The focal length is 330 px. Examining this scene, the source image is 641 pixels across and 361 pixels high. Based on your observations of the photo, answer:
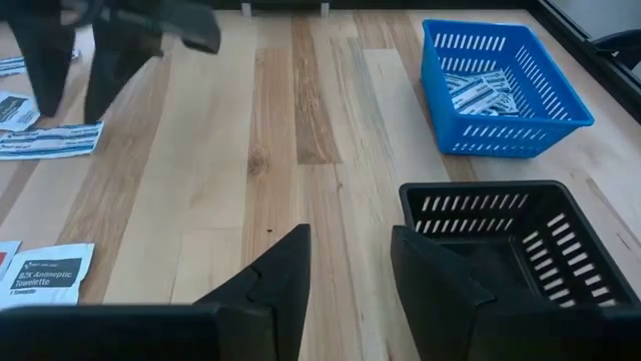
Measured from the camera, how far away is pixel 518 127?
0.835 ft

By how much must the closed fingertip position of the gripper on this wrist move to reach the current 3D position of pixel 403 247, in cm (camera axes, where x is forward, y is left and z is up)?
(-1.7, -1.3, 0.0)

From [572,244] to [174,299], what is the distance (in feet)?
0.840

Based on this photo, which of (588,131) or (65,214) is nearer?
(65,214)

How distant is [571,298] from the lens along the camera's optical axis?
19.9cm

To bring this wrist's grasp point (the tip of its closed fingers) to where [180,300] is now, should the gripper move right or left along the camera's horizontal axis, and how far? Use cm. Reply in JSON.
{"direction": "left", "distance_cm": 10.2}

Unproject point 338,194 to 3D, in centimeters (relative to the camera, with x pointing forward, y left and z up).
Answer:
(26.8, -1.4, -1.1)

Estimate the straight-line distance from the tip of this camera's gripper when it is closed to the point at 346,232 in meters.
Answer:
0.140

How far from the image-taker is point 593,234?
0.191 metres

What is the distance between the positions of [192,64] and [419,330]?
1.229 feet

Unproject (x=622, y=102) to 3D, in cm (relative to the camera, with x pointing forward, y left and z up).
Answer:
(35.1, -32.9, 8.4)

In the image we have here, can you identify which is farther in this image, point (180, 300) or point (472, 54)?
point (472, 54)

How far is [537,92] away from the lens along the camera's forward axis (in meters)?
0.302

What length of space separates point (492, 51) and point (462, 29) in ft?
0.142

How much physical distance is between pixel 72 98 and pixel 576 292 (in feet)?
1.486

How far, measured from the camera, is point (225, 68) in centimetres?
36.7

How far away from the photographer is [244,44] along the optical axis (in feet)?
1.307

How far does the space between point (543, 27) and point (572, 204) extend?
374mm

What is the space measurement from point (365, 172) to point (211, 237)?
135 mm

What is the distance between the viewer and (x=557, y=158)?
30.1cm

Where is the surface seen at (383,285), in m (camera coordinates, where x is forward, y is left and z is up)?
(0.223, -0.043, -0.072)

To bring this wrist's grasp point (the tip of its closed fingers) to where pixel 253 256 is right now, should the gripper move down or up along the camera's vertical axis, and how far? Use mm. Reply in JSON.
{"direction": "down", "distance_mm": 36}

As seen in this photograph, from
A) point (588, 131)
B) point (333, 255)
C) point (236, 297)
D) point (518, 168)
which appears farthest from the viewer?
point (588, 131)

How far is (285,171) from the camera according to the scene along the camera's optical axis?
281 mm

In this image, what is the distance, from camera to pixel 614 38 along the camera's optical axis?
0.378m

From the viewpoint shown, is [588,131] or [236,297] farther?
[588,131]

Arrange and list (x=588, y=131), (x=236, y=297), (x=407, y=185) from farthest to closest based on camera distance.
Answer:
1. (x=588, y=131)
2. (x=407, y=185)
3. (x=236, y=297)
